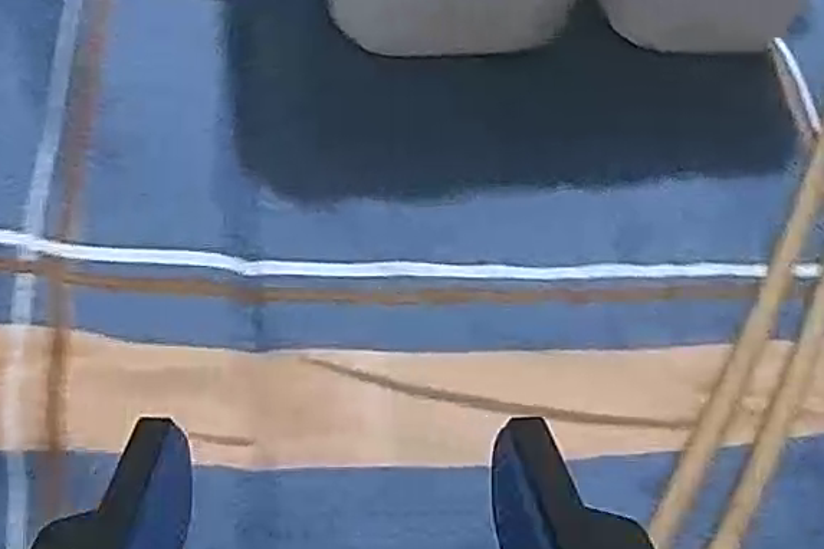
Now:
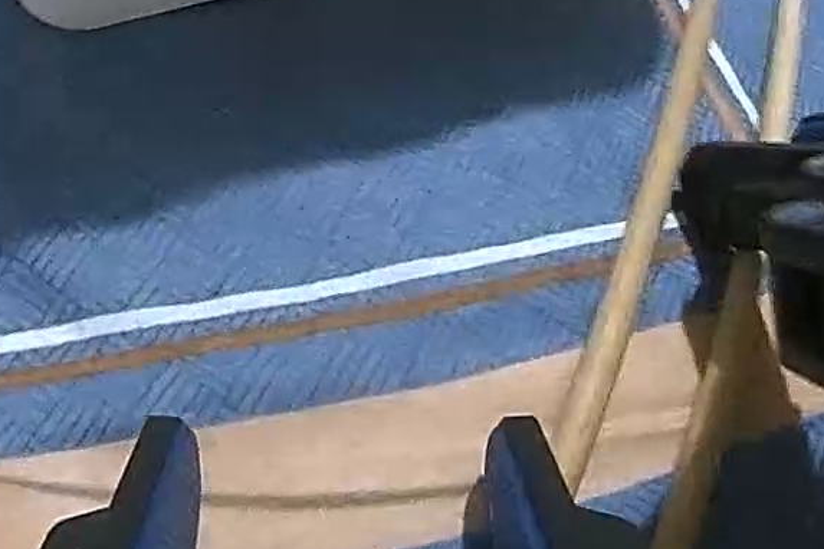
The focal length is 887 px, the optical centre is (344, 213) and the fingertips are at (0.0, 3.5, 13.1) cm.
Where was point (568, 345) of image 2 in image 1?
[722, 341]
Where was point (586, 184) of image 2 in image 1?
[738, 235]
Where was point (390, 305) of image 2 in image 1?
[602, 291]
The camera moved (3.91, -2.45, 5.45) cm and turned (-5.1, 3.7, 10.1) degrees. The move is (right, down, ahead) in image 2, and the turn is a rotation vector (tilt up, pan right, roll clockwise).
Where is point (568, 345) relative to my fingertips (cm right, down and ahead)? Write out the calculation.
In image 1: (722, 341)
Lens distortion: large, but it mostly cancels out here
Without the rotation = (722, 341) rotated by (5.1, -3.7, -10.1) degrees = (664, 198)
Shift in y = 198 − 345 = -147 px
Pixels from centre = 198 − 213 = -15 px
Depth = (focal length × move down − pixels from centre × move ahead) / shift = (887 × (-2.45) − (-15) × 5.45) / (-147) = (-2173.15 − (-81.75)) / (-147) = -2091.4 / (-147) = 14.2 cm
Right of the camera = (x − centre x) × depth / focal length = (568 − 344) × 14.2 / 887 = 3.6 cm
Down from the camera = (y − centre y) × depth / focal length = (345 − 213) × 14.2 / 887 = 2.1 cm
Offset = (right, down, depth) − fingertips = (3.6, 2.1, 14.2) − (0.0, 3.5, 13.1) = (3.6, -1.4, 1.1) cm
Would closing now pinch that exact spot? maybe
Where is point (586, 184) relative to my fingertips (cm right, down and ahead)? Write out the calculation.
In image 1: (738, 235)
Lens distortion: large, but it mostly cancels out here
Without the rotation = (738, 235) rotated by (5.1, -3.7, -10.1) degrees = (664, 94)
Shift in y = 94 − 184 = -90 px
Pixels from centre = 94 − 213 = -119 px
Depth = (focal length × move down − pixels from centre × move ahead) / shift = (887 × (-2.45) − (-119) × 5.45) / (-90) = (-2173.15 − (-648.55)) / (-90) = -1524.6 / (-90) = 16.9 cm
Right of the camera = (x − centre x) × depth / focal length = (586 − 344) × 16.9 / 887 = 4.6 cm
Down from the camera = (y − centre y) × depth / focal length = (184 − 213) × 16.9 / 887 = -0.6 cm
Offset = (right, down, depth) − fingertips = (4.6, -0.6, 16.9) − (0.0, 3.5, 13.1) = (4.6, -4.1, 3.8) cm
Would closing now pinch that exact spot? no
